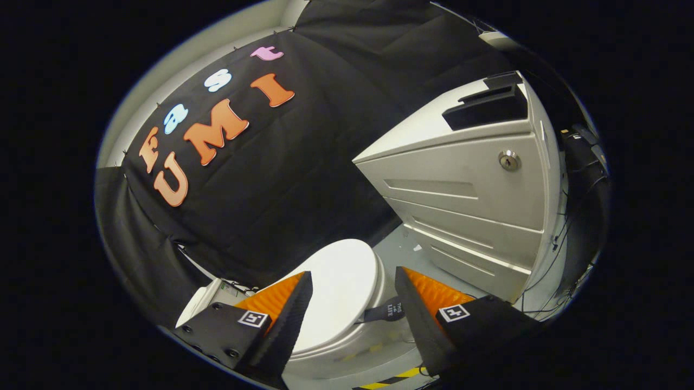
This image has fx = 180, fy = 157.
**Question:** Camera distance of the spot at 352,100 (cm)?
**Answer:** 89 cm.

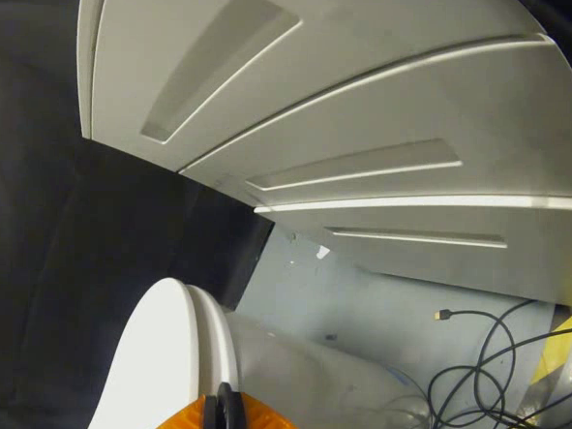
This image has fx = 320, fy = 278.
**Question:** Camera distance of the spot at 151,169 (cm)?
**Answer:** 89 cm.

